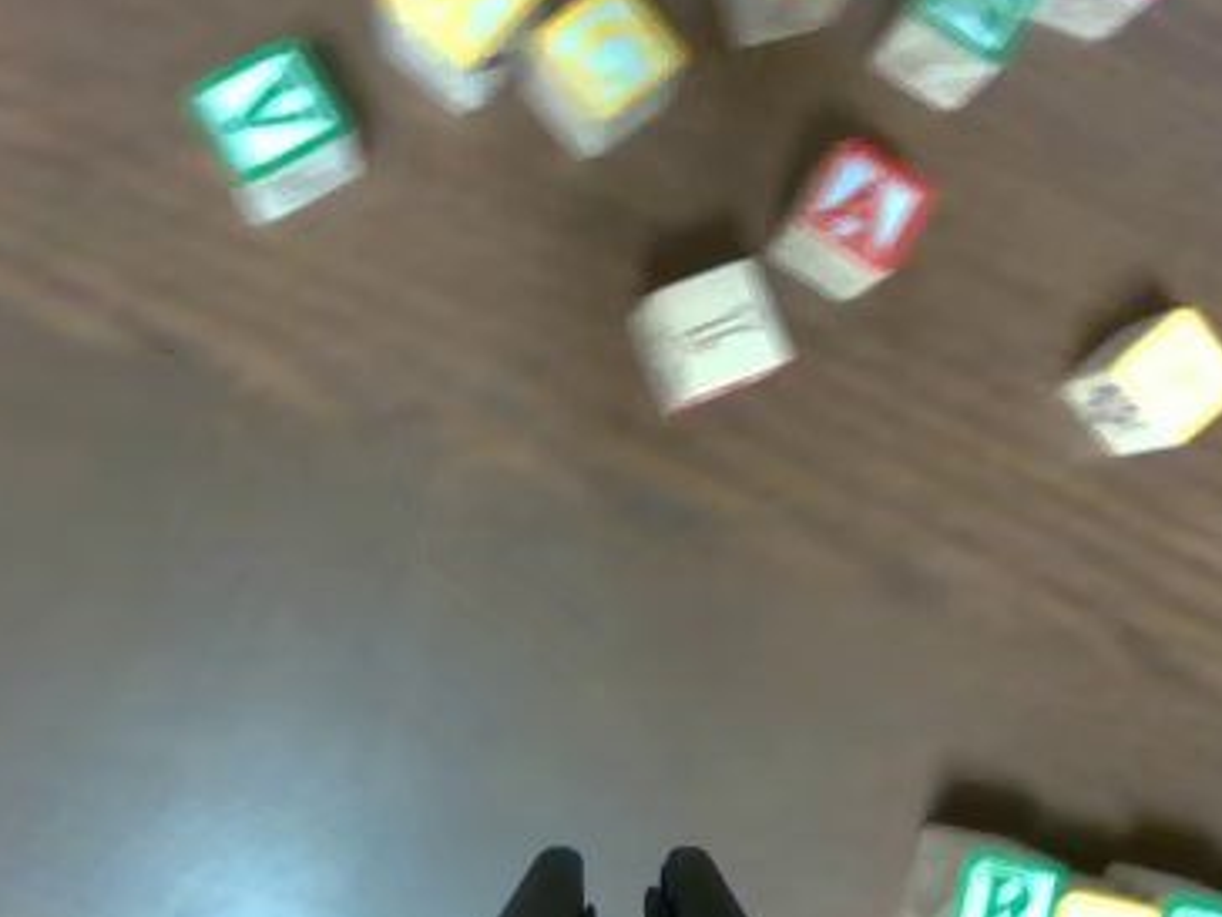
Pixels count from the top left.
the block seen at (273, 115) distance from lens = 0.277 m
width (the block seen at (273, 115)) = 0.033 m
